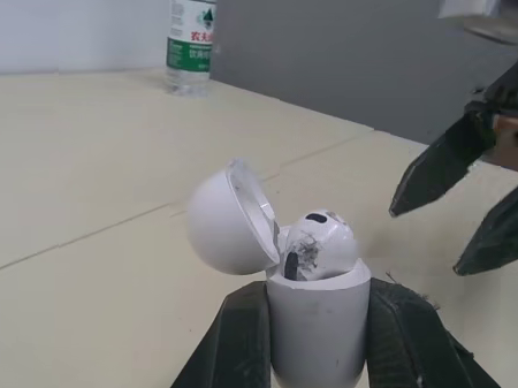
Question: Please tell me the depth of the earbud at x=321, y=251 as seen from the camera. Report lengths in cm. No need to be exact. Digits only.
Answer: 8

